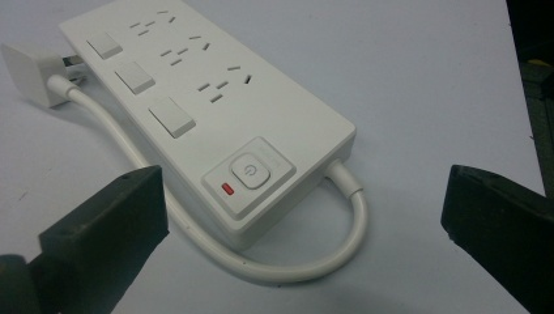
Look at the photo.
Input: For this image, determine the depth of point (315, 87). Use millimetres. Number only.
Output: 204
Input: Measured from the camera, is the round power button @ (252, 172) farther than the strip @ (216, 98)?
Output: no
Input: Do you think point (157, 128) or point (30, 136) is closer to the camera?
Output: point (157, 128)
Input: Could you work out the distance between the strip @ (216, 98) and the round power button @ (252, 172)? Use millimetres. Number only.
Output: 55
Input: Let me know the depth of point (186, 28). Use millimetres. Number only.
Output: 203
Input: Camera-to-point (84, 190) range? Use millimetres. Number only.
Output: 162
